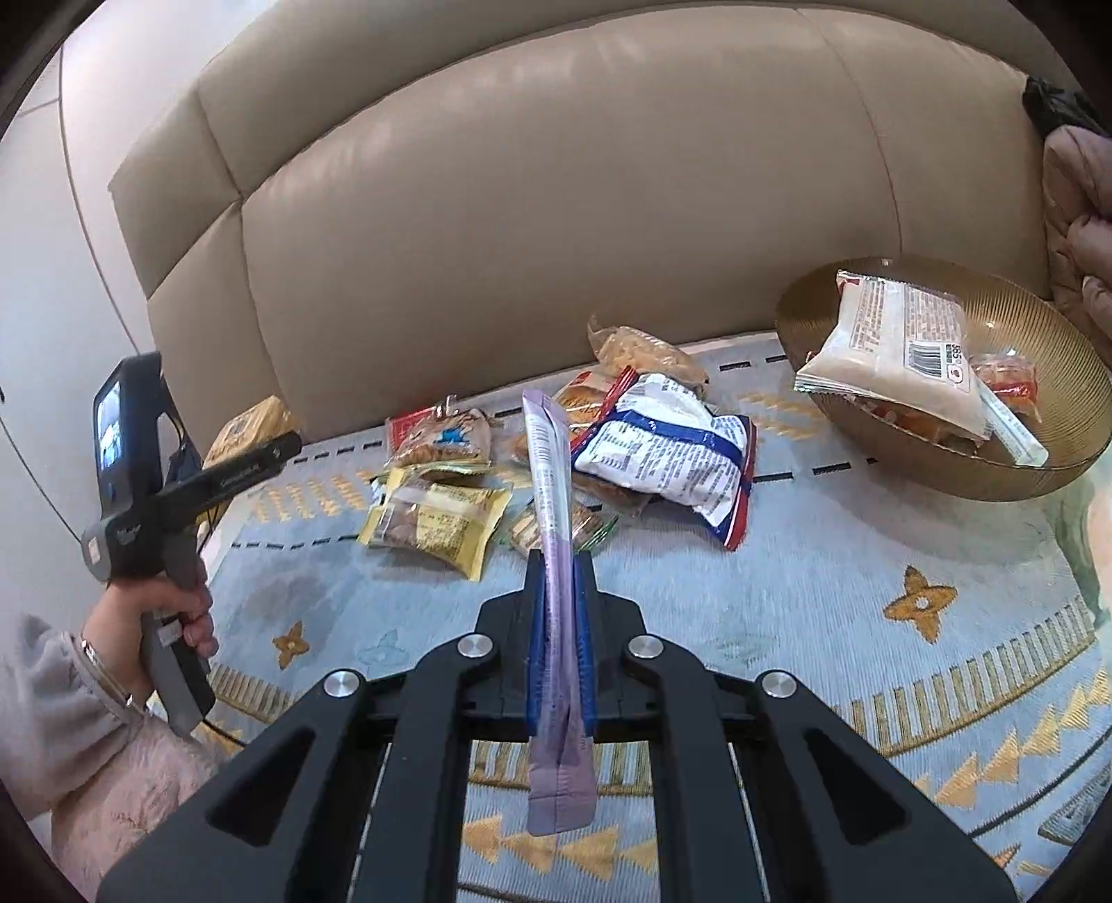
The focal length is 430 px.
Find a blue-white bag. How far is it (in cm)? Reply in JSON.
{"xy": [668, 452], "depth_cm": 22.7}
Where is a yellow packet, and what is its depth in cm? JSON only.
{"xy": [437, 522], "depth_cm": 27.0}
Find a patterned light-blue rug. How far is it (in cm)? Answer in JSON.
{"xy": [800, 591], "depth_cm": 18.3}
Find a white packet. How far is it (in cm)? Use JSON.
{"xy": [897, 348], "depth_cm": 16.1}
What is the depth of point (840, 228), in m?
0.268
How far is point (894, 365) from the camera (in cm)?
15.6
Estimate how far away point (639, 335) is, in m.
0.291
